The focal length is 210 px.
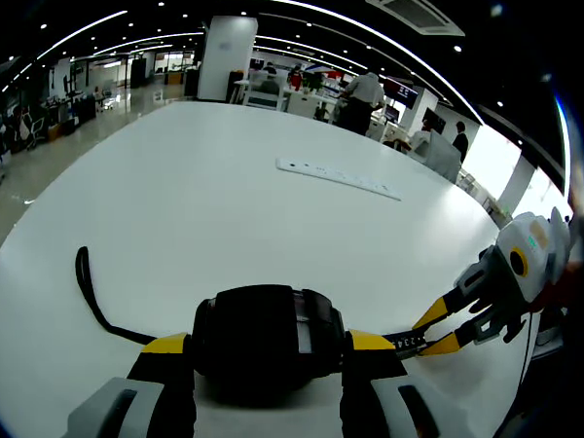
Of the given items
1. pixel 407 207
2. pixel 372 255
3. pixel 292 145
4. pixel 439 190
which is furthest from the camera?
pixel 439 190

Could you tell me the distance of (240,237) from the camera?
22.2 centimetres

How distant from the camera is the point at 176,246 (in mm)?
187

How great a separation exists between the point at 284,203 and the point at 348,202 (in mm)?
121

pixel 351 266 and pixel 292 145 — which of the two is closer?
pixel 351 266

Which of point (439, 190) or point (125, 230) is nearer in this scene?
point (125, 230)

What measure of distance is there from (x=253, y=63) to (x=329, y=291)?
5579 millimetres

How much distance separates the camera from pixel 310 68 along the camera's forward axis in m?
4.723

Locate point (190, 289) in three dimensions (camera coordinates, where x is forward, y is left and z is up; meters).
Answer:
(0.159, 0.089, -0.062)

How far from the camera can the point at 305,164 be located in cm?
41.4

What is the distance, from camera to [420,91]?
14.232 feet

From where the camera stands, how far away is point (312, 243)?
0.807 feet

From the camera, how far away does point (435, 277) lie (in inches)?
10.48

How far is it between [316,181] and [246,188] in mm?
137

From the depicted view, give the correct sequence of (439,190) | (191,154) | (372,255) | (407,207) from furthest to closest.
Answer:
1. (439,190)
2. (407,207)
3. (191,154)
4. (372,255)

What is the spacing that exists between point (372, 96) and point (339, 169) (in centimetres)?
268.5

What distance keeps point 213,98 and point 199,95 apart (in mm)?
414

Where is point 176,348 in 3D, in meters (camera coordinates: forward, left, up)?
(0.071, 0.053, -0.060)

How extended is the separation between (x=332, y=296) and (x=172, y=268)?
160 mm

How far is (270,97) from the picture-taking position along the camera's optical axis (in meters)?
2.552

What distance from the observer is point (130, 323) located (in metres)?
0.115

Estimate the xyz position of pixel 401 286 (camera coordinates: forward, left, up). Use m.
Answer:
(0.231, -0.144, -0.084)

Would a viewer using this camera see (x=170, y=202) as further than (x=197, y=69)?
No
